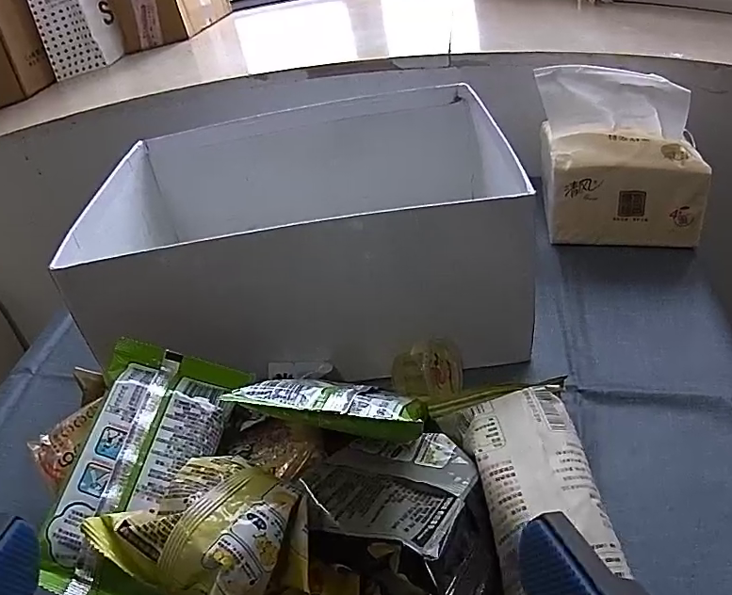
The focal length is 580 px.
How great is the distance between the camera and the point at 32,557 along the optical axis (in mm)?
91

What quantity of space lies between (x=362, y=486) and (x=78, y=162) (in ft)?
1.925

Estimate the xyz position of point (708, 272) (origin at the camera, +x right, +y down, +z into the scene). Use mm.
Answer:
(280, -26, 412)

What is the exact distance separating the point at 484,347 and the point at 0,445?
1.167ft

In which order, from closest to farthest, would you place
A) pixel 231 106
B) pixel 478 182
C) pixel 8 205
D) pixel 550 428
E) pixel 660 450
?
pixel 550 428
pixel 660 450
pixel 478 182
pixel 231 106
pixel 8 205

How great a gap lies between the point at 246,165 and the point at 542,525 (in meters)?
0.440

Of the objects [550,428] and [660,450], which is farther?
[660,450]

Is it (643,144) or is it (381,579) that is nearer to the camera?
(381,579)

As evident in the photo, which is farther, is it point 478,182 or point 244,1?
point 244,1

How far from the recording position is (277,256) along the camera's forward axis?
0.311 m

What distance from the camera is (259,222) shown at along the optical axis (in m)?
0.522

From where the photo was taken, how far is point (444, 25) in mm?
610

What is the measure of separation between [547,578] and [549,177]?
1.287ft

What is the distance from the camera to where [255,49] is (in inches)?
25.79

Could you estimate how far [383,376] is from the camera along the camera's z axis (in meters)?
0.369

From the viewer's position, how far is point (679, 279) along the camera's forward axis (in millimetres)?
407

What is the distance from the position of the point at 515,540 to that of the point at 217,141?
0.394m

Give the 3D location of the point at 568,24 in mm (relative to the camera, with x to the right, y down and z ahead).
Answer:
(239, -311, 581)

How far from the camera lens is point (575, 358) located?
358 mm

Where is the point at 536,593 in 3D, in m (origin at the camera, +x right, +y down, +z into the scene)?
(0.035, 0.056, 0.099)

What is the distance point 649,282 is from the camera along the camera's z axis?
409 mm

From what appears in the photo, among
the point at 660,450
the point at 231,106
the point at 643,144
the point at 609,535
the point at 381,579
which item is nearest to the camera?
the point at 609,535

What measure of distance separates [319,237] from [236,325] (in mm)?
79
